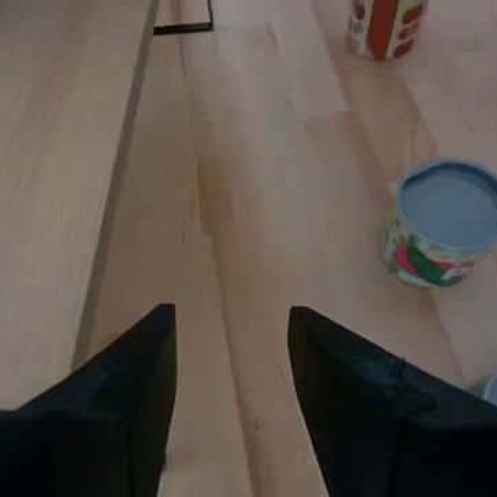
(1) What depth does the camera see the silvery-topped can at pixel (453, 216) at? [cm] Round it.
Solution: 26 cm
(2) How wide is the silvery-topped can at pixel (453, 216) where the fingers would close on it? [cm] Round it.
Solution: 8 cm
